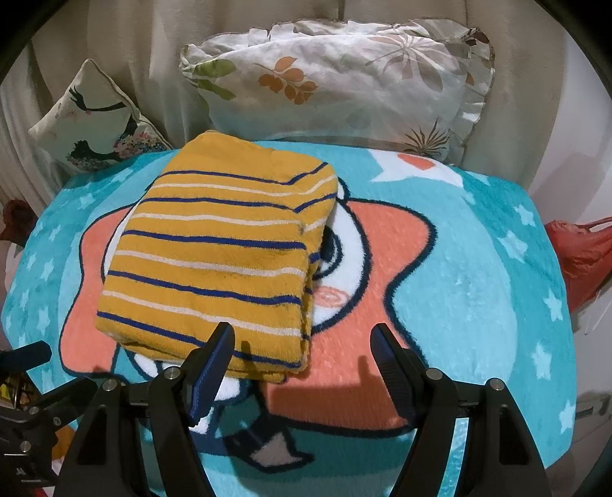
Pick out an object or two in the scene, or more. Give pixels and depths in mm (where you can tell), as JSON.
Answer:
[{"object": "red bag", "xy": [581, 252]}, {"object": "smaller printed cushion", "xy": [95, 126]}, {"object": "blanket", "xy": [477, 290], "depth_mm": 194}, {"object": "floral pillow", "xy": [344, 80], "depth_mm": 240}, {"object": "folded garment", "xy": [214, 256], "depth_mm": 173}]

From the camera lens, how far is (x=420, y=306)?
193 millimetres

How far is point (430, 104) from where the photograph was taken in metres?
0.243

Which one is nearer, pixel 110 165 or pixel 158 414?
pixel 158 414

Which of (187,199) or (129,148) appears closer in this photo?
(187,199)

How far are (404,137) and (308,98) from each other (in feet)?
0.519

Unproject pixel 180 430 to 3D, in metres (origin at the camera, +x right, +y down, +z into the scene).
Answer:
(-0.034, 0.047, 0.047)

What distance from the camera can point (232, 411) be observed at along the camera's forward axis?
6.06 inches

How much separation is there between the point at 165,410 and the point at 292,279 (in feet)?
0.369

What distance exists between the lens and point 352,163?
310 millimetres

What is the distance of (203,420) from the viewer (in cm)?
14.8

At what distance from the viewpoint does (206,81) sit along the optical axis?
0.860 ft

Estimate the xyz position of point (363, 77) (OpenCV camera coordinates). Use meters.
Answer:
(0.082, -0.246, 0.233)

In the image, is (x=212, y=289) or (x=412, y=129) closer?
(x=212, y=289)

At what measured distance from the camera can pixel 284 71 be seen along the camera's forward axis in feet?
0.785

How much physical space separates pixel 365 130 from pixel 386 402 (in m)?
0.347

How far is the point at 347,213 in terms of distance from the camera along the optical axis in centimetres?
25.7

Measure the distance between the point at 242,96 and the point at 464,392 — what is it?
40.1 cm
